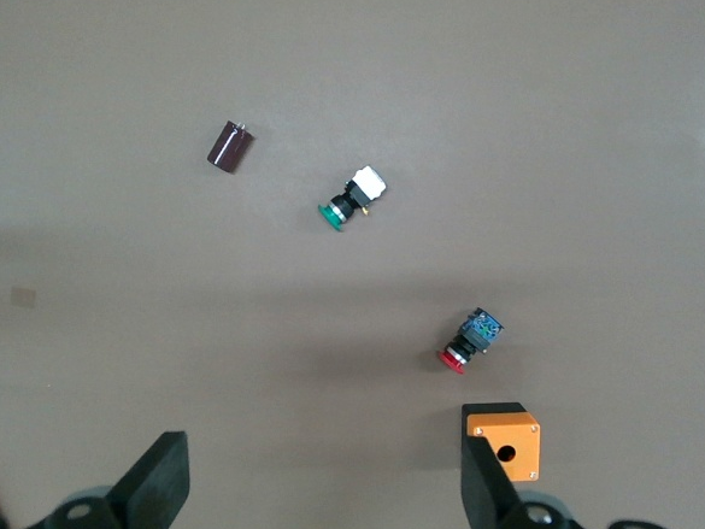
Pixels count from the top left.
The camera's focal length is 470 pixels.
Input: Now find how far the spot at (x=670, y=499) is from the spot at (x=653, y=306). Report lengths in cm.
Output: 26.6 centimetres
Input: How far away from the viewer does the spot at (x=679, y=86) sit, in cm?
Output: 53.8 centimetres
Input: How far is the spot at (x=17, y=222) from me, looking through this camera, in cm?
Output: 56.6 centimetres
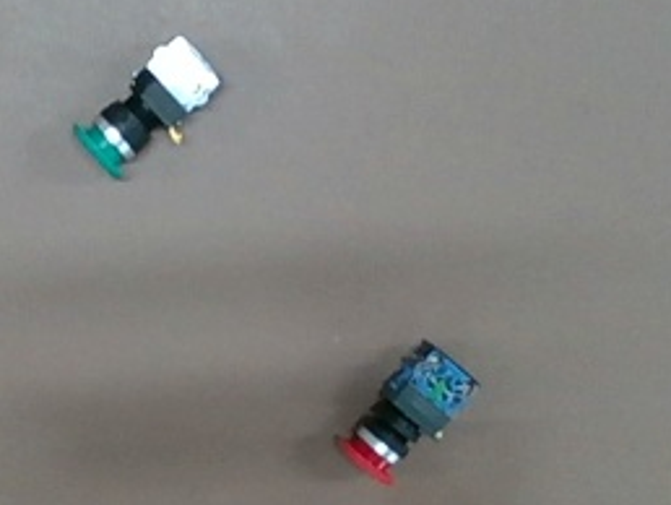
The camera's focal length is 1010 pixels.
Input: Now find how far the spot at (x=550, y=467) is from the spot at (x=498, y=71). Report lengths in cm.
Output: 23.1 centimetres
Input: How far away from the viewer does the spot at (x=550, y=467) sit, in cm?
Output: 61.4 centimetres
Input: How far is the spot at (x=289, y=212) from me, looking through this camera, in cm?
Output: 56.5 centimetres
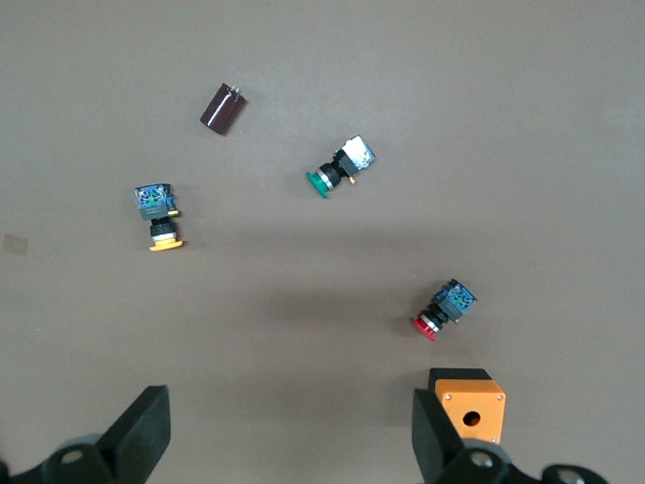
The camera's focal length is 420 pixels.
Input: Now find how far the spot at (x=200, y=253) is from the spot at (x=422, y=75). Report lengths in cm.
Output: 34.7 centimetres
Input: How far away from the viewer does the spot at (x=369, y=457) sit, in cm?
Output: 58.2 centimetres
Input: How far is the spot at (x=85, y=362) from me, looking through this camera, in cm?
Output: 55.4 centimetres
